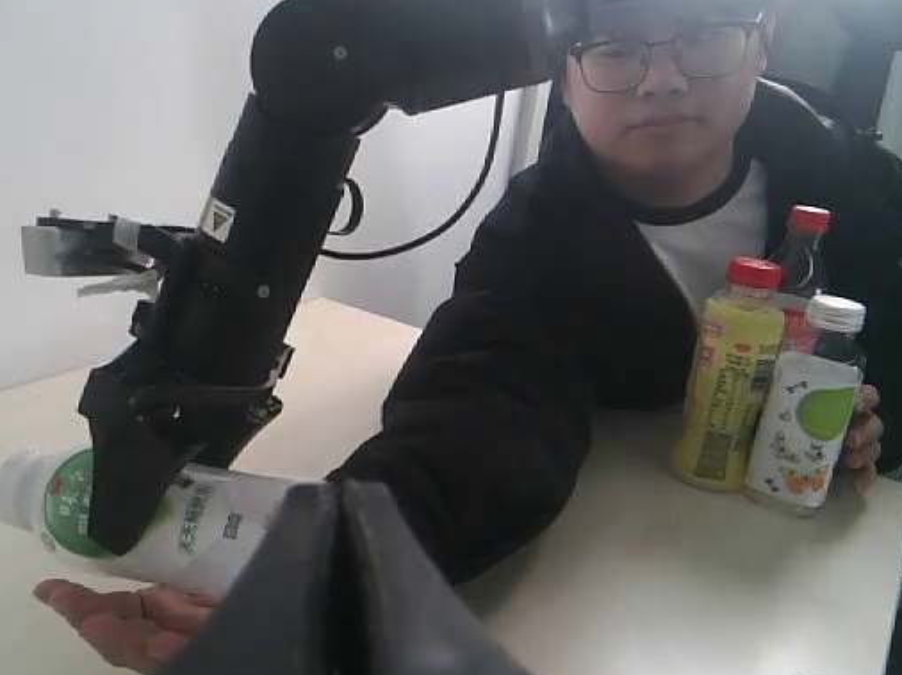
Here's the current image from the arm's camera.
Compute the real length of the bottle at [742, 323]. approx. 7.7 in
